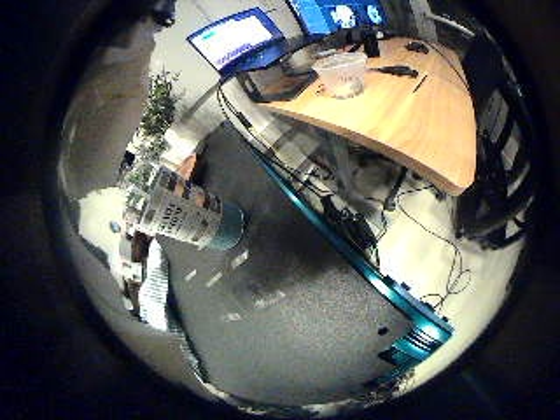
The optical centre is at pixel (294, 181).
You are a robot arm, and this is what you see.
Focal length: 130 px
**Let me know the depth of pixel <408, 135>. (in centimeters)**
Approx. 14.8 cm

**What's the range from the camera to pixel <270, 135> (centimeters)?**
Approx. 78.6 cm

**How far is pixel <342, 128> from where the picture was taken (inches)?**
Approx. 8.4 in

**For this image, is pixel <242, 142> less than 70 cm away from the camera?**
Yes

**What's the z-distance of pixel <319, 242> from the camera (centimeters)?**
Approx. 12.4 cm

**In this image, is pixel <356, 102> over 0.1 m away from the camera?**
Yes

